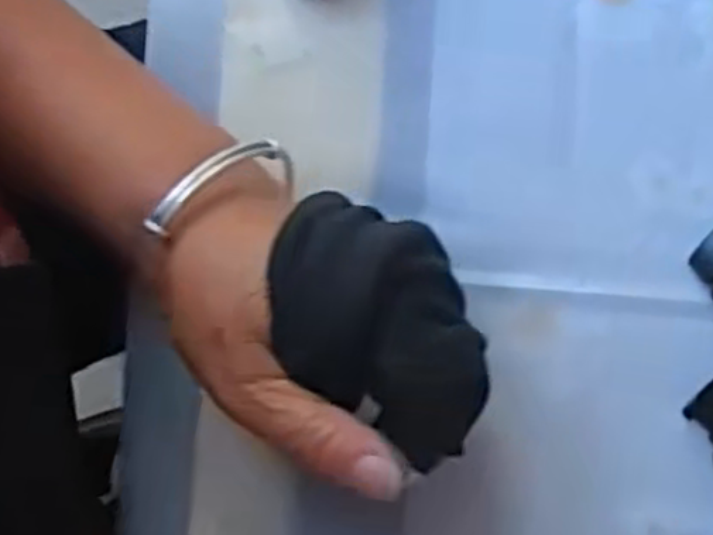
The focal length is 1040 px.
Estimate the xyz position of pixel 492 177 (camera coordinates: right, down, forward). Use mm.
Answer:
(51, -34, 389)

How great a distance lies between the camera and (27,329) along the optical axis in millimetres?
355

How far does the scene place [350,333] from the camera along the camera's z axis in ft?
0.990

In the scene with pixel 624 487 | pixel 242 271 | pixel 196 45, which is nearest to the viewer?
pixel 242 271

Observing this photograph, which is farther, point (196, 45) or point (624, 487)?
point (196, 45)

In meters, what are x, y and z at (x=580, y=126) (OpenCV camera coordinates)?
(0.087, -0.055, 0.393)

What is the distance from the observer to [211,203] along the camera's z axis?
341 mm

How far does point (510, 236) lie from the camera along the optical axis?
0.383 metres

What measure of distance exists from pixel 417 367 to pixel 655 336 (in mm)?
117

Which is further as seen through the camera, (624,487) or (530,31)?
(530,31)

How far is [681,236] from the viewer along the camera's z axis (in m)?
0.381

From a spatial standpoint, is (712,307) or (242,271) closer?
(242,271)

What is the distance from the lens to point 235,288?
1.045 ft

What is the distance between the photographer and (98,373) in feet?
1.178

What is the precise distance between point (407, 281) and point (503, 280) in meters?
0.078

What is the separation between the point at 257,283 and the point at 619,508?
15.4cm

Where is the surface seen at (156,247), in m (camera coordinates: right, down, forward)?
(-0.065, -0.007, 0.344)

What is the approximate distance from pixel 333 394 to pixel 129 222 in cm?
9.1

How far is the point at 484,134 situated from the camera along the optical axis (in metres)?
0.392

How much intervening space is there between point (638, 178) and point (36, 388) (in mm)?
228

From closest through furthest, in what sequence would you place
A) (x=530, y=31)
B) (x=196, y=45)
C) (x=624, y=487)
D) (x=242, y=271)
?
1. (x=242, y=271)
2. (x=624, y=487)
3. (x=530, y=31)
4. (x=196, y=45)

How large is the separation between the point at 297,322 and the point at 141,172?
0.267ft

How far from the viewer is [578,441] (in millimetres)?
369
